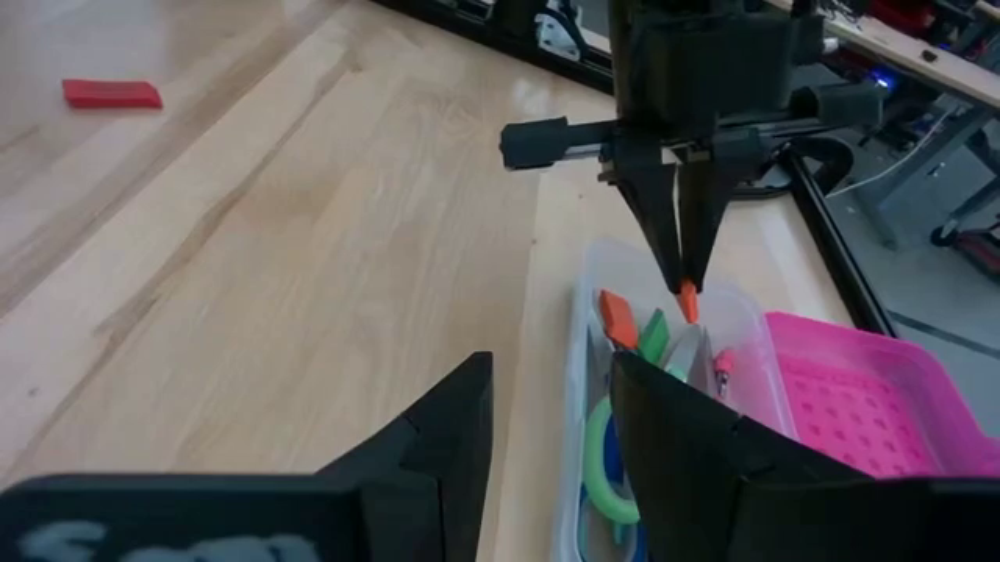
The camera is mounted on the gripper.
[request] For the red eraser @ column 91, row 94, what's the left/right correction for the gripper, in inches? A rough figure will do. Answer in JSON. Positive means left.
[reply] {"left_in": 11}
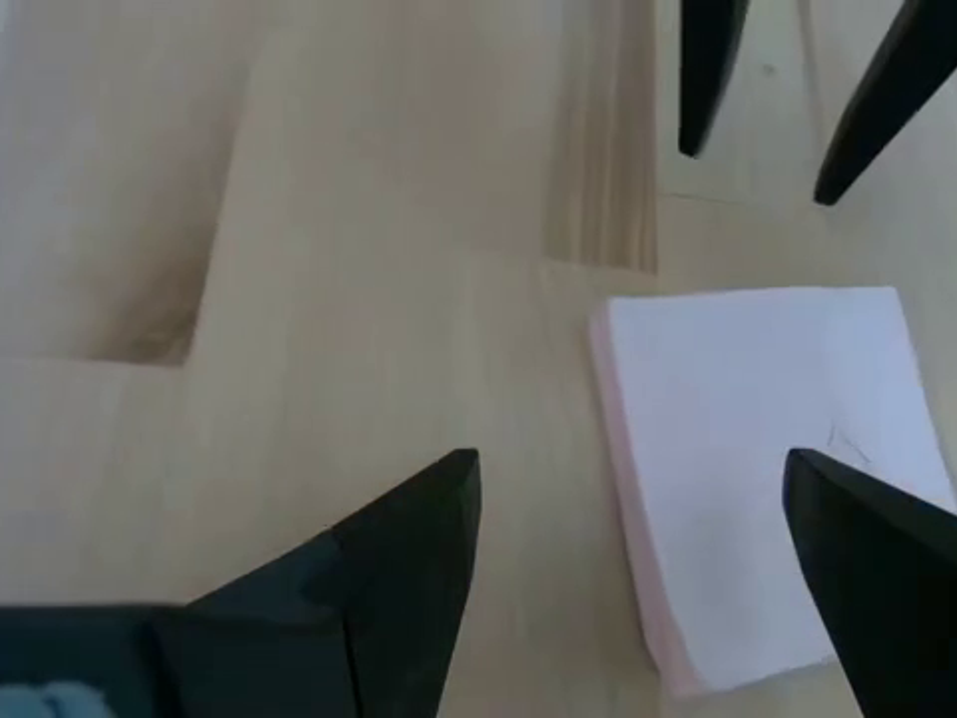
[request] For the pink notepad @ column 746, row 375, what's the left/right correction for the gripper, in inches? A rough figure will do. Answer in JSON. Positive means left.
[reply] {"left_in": -1}
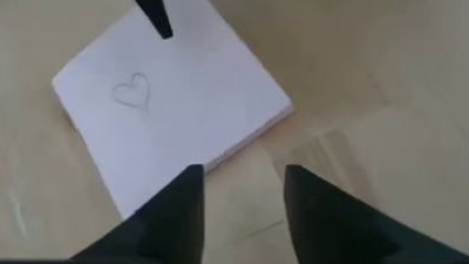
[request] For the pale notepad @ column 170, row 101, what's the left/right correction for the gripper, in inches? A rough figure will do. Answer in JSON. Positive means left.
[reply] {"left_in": 1}
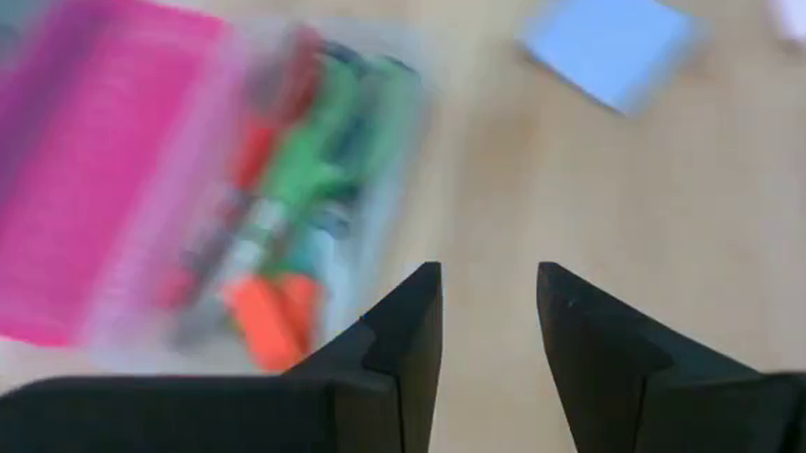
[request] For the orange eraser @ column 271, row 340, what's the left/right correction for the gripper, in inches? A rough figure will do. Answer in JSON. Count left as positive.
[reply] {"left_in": 4}
